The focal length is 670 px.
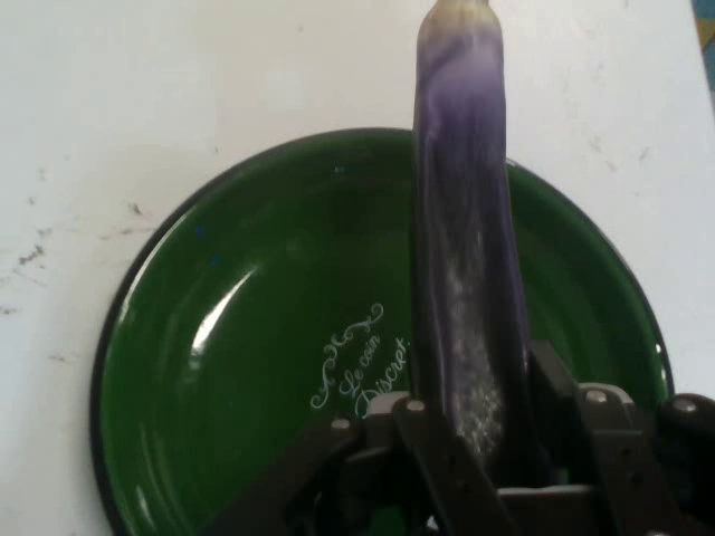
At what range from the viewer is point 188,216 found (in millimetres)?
281

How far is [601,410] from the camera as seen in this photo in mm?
131

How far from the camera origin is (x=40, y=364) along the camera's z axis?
0.287 metres

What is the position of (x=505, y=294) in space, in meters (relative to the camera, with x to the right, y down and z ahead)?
(0.040, 0.007, 0.182)

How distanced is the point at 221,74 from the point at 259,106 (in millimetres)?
28

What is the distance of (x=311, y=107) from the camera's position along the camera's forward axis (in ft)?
1.125

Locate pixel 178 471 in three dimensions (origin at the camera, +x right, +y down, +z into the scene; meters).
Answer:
(-0.070, 0.080, 0.265)

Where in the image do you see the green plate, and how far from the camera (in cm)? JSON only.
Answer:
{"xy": [246, 324], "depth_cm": 29.5}

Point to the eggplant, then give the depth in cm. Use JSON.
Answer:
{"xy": [468, 257], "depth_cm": 18.5}

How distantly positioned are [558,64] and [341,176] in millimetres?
143

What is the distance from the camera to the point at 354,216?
12.32 inches

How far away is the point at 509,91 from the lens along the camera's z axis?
1.159 ft

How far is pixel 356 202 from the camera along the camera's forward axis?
312 mm

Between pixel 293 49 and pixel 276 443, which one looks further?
pixel 293 49

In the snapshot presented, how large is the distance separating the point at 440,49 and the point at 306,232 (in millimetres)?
124

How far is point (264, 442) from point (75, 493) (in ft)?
0.248

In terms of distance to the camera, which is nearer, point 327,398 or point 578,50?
point 327,398

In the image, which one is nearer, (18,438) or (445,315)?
(445,315)

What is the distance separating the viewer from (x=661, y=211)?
1.092 ft
